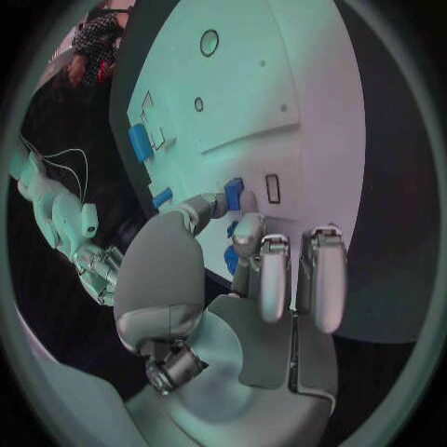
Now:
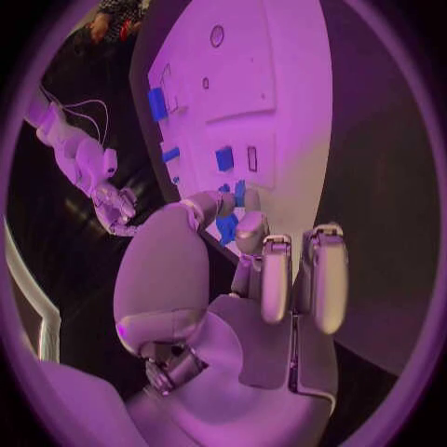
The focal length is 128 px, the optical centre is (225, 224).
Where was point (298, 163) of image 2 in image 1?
[330, 185]
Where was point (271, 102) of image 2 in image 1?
[295, 115]
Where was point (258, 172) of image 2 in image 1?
[282, 204]
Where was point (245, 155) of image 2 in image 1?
[262, 186]
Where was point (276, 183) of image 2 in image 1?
[304, 213]
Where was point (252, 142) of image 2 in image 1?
[272, 169]
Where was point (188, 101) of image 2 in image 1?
[178, 131]
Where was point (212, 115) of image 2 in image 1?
[213, 141]
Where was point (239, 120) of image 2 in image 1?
[252, 143]
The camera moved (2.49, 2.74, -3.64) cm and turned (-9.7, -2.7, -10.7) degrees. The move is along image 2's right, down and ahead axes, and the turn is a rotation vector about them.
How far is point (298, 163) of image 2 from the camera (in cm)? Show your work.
Match in image 1: (330, 185)
Lens distortion: too large to triangulate
Estimated depth ≈ 11.4 cm
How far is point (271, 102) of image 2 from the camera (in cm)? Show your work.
Match in image 1: (295, 115)
Lens distortion: too large to triangulate
Estimated depth ≈ 9.8 cm
